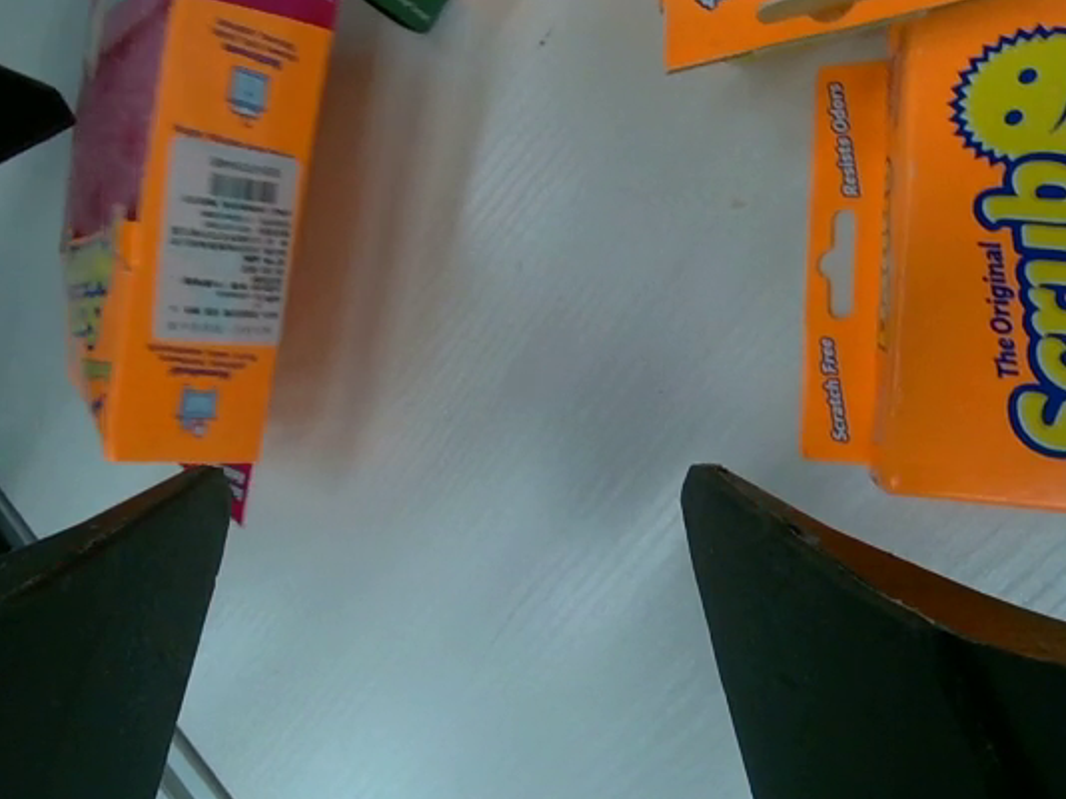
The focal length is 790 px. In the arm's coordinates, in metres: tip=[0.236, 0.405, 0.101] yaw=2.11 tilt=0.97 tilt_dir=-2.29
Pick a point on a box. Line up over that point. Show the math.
Box: pixel (206, 60)
Going straight down, the gripper lands at: (572, 455)
Offset right in the picture ≈ -0.072 m
Offset up in the picture ≈ 0.098 m
Picture right, in the arm's axes = (cos(yaw), sin(yaw)) = (cos(2.11), sin(2.11)) = (-0.513, 0.858)
Picture up, in the arm's axes = (-sin(yaw), cos(yaw)) = (-0.858, -0.513)
Move = offset right × picture right + offset up × picture up = -0.072 × (-0.513, 0.858) + 0.098 × (-0.858, -0.513) = (-0.047, -0.112) m
Goal = tip + move = (0.236, 0.405) + (-0.047, -0.112) = (0.189, 0.293) m
Distance to move = √((-0.047)² + (-0.112)²) = 0.121 m
Lined up to begin with (within 0.02 m)? 0.121 ≥ 0.02, so no
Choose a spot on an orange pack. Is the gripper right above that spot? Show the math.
Orange pack: pixel (961, 374)
Going straight down, the gripper lands at: (572, 455)
Offset right in the picture ≈ 0.089 m
Offset up in the picture ≈ 0.021 m
Picture right, in the arm's axes = (cos(yaw), sin(yaw)) = (cos(2.11), sin(2.11)) = (-0.513, 0.858)
Picture up, in the arm's axes = (-sin(yaw), cos(yaw)) = (-0.858, -0.513)
Move = offset right × picture right + offset up × picture up = 0.089 × (-0.513, 0.858) + 0.021 × (-0.858, -0.513) = (-0.064, 0.066) m
Goal = tip + move = (0.236, 0.405) + (-0.064, 0.066) = (0.172, 0.471) m
Distance to move = √((-0.064)² + 0.066²) = 0.092 m
Lined up (within 0.02 m)? 0.092 ≥ 0.02, so no
